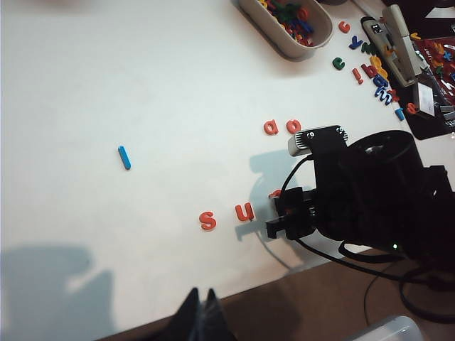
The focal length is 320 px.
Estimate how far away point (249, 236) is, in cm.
44.3
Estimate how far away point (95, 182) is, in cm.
39.8
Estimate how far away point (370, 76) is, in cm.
63.5
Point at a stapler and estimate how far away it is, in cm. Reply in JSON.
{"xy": [389, 35], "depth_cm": 66.3}
